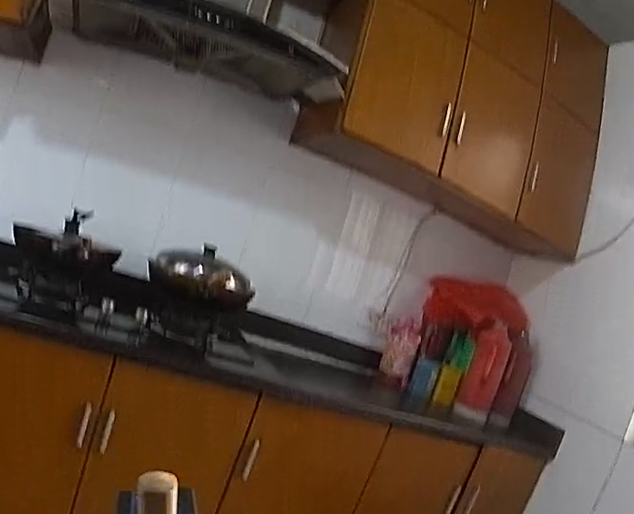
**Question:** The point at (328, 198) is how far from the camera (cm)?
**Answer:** Roughly 206.0 cm.

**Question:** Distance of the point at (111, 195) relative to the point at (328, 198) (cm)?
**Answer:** Roughly 77.2 cm.

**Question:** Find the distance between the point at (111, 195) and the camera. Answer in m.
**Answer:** Roughly 1.747 m.

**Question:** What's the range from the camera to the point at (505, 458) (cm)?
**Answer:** Roughly 174.9 cm.

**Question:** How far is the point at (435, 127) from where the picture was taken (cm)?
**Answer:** Roughly 178.5 cm.

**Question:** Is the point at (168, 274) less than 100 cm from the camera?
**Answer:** No.

